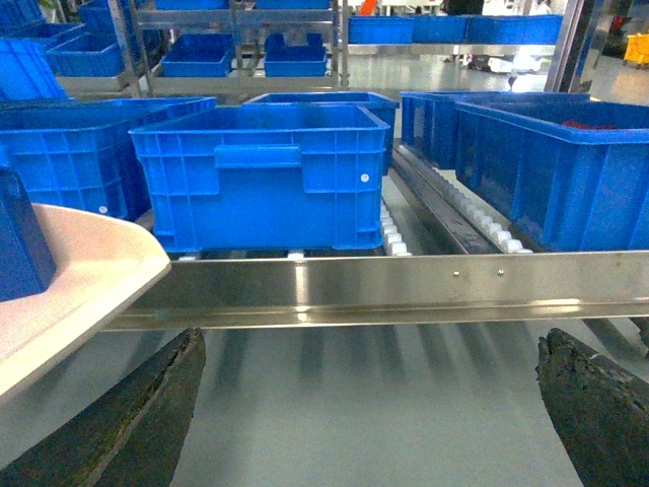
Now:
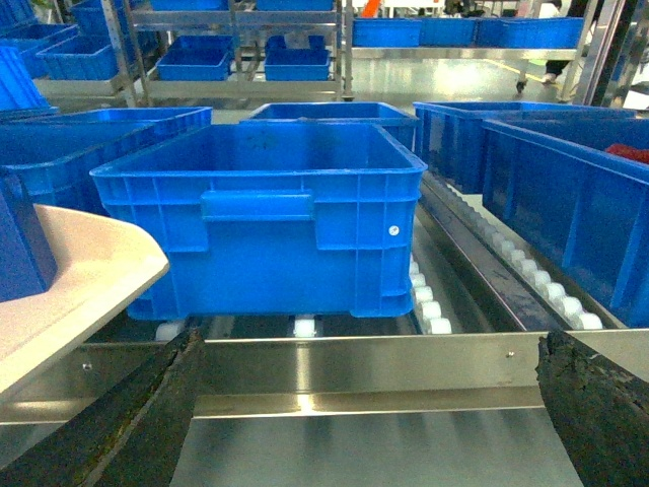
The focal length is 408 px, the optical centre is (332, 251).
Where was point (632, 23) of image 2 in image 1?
[591, 19]
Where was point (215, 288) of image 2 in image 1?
[225, 226]
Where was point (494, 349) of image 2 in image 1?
[442, 269]
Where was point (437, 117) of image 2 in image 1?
[419, 103]
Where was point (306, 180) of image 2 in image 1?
[295, 136]
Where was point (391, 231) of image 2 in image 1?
[363, 178]
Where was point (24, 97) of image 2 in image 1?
[47, 88]
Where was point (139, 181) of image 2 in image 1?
[166, 137]
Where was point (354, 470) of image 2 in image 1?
[341, 398]
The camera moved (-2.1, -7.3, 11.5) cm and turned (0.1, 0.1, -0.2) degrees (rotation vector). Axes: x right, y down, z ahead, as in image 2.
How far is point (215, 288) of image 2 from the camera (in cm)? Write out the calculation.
Same point in image 1: (225, 226)
Lens distortion: small
Without the rotation = (225, 226) rotated by (-0.1, -0.1, 0.2) degrees = (224, 226)
Disparity in y = 226 - 288 = -62 px
Pixels from centre = 226 - 251 = -25 px
Depth = (focal length · move down - pixels from centre · move ahead) / disparity = (408 · (-7.3) - (-25) · 11.5) / (-62) = (-2978.4 - (-287.5)) / (-62) = -2690.9 / (-62) = 43.4 cm
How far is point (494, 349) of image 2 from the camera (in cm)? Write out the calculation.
Same point in image 1: (442, 269)
Lens distortion: small
Without the rotation = (442, 269) rotated by (-0.1, -0.1, 0.2) degrees = (441, 270)
Disparity in y = 270 - 349 = -79 px
Pixels from centre = 270 - 251 = 19 px
Depth = (focal length · move down - pixels from centre · move ahead) / disparity = (408 · (-7.3) - 19 · 11.5) / (-79) = (-2978.4 - 218.5) / (-79) = -3196.9 / (-79) = 40.5 cm
